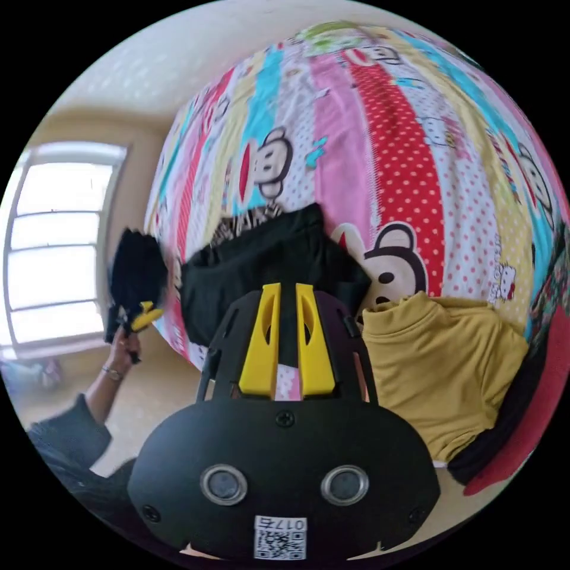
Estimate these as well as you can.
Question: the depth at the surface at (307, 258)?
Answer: 0.278 meters.

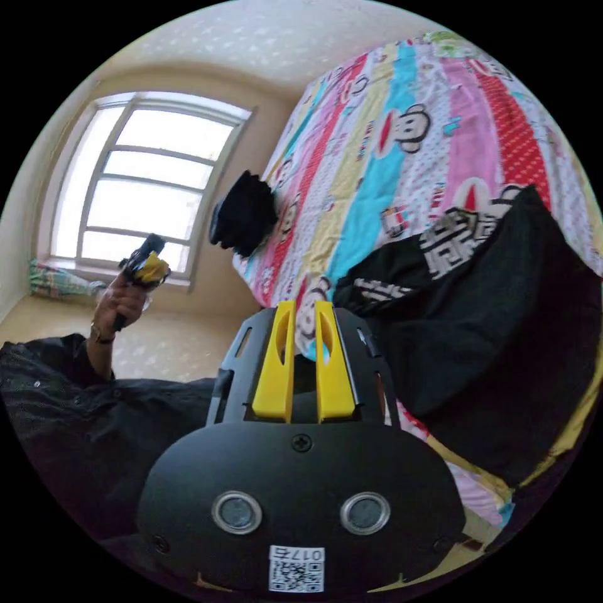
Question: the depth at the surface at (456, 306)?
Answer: 0.191 meters.

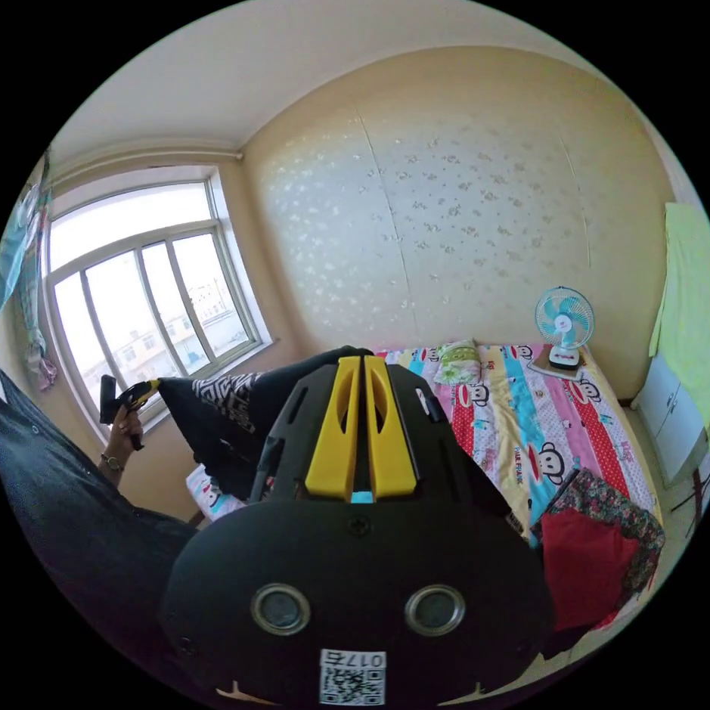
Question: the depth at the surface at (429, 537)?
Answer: 0.039 meters.

